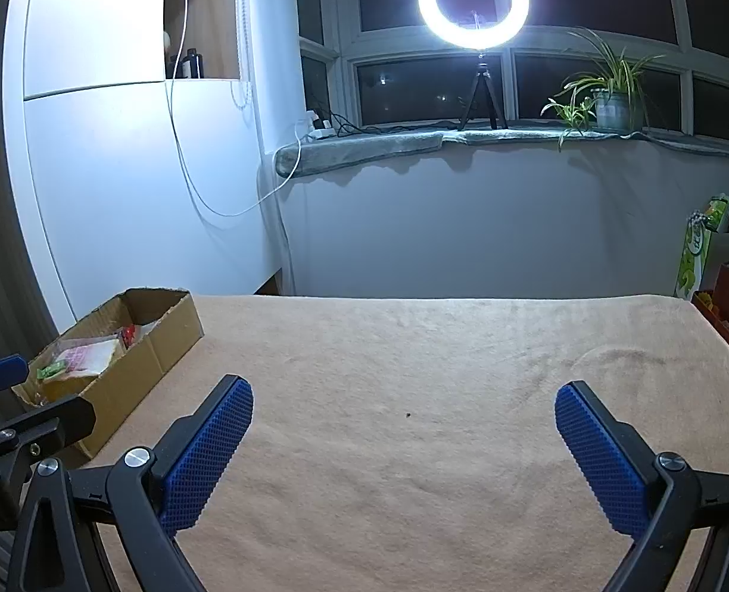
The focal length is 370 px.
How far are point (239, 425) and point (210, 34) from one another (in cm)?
102.9

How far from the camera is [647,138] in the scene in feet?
1.972

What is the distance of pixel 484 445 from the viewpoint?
0.849 feet

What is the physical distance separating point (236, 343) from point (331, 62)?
4.534 feet

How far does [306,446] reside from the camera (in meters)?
0.286

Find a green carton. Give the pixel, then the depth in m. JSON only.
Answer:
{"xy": [697, 252], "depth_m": 0.619}

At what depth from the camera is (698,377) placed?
24.2 centimetres

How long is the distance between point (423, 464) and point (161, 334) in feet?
1.062

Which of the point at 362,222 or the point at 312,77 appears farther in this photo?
the point at 312,77

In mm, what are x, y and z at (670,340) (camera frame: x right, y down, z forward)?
(338, 55, 302)

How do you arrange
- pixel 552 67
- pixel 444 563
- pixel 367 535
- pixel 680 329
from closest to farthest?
pixel 444 563 < pixel 367 535 < pixel 680 329 < pixel 552 67

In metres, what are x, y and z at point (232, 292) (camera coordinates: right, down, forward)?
(-0.304, -0.006, 0.807)

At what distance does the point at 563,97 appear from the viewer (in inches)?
25.71

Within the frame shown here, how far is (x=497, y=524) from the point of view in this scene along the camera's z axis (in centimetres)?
19.4

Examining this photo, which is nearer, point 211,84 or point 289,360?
point 289,360

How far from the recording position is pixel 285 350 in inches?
16.51

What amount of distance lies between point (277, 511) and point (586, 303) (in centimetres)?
41.4

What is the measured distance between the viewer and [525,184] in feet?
2.437
